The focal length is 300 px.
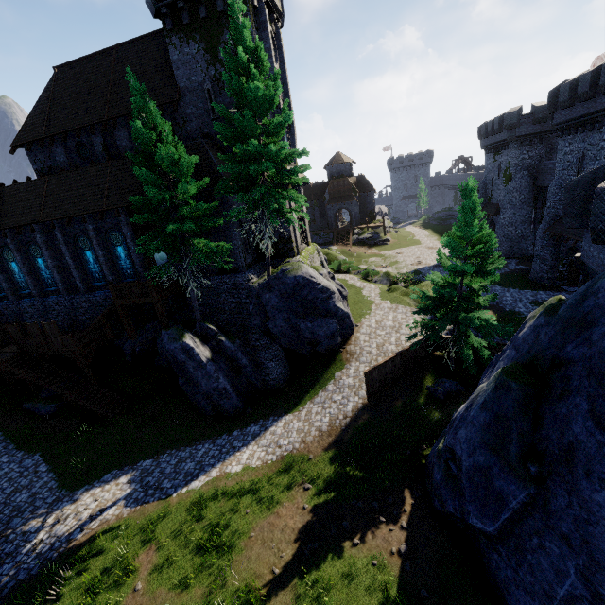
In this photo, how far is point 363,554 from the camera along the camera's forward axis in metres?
11.1

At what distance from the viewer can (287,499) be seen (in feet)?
45.0

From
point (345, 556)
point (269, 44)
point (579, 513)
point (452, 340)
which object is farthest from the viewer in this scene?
point (269, 44)

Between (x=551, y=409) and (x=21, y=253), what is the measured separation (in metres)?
34.8

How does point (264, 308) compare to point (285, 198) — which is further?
point (264, 308)

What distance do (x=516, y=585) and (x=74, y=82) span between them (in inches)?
1496

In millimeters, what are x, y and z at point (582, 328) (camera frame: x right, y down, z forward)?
(8585, 796, 9266)

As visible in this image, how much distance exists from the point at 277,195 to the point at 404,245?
43957mm

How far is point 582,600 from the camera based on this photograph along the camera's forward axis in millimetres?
7559

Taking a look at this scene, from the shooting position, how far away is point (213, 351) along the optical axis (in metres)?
19.7

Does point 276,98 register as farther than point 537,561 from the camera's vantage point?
Yes

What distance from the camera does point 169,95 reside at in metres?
20.5

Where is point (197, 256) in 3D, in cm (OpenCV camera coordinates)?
(-596, -259, 1709)

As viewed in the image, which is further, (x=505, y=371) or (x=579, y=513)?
(x=505, y=371)

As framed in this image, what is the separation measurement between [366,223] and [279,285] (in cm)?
4227

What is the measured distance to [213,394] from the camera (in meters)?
19.1

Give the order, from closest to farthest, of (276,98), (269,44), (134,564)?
(134,564)
(276,98)
(269,44)

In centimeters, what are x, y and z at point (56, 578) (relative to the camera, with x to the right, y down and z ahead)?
(-906, 1013, 1112)

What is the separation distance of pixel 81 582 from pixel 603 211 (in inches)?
894

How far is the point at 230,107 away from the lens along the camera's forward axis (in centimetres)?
2020

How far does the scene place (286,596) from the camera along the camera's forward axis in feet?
33.8

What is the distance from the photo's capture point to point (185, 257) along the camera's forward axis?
18.2m

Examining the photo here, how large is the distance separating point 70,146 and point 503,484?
3345cm
